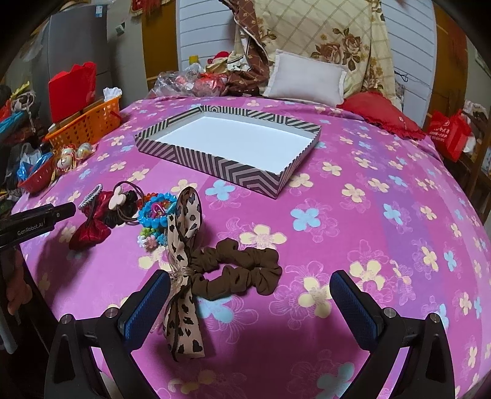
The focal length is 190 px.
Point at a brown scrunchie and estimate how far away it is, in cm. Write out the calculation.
Pixel: (258, 269)
Opposite edges: (194, 271), (277, 263)
Size in pixels = √((277 − 194)² + (271 − 263)²) = 83 px
Real size ≈ 7.2 cm
Distance = focal length × real size ÷ size in pixels = 190 × 7.2 ÷ 83 = 16.5 cm
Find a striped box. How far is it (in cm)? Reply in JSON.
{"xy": [263, 182], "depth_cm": 22.4}
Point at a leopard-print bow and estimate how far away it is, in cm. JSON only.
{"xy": [181, 329], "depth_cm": 10.3}
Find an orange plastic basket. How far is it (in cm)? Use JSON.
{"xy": [108, 119], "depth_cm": 46.3}
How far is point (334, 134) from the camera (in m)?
0.406
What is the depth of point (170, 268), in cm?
16.8
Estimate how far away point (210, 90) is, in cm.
76.7
